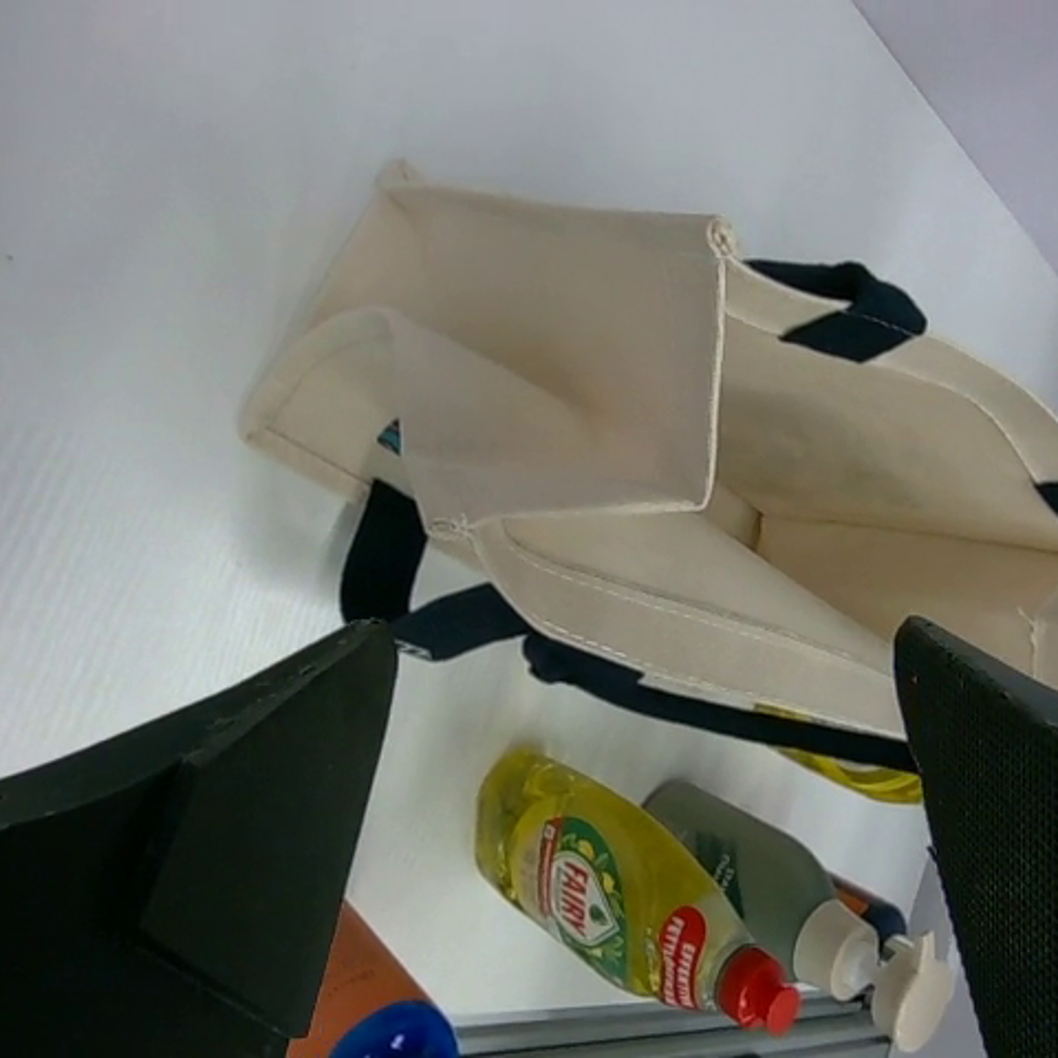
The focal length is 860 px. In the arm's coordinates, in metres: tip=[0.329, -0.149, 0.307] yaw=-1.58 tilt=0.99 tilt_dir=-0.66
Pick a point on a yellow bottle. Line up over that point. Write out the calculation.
Yellow bottle: at (591, 869)
Spot straight below the gripper: (185, 505)
Gap right in the picture ≈ 0.148 m
Gap up in the picture ≈ -0.186 m
Picture right, in the arm's axes = (cos(yaw), sin(yaw)) = (cos(-1.58), sin(-1.58)) = (-0.009, -1.000)
Picture up, in the arm's axes = (-sin(yaw), cos(yaw)) = (1.000, -0.009)
Move = gap right × picture right + gap up × picture up = 0.148 × (-0.009, -1.000) + (-0.186) × (1.000, -0.009) = (-0.187, -0.146) m
Target = tip + move = (0.329, -0.149) + (-0.187, -0.146) = (0.142, -0.295) m
Distance to move = √((-0.187)² + (-0.146)²) = 0.237 m
Lined up before the move (within 0.02 m)? 0.237 ≥ 0.02, so no
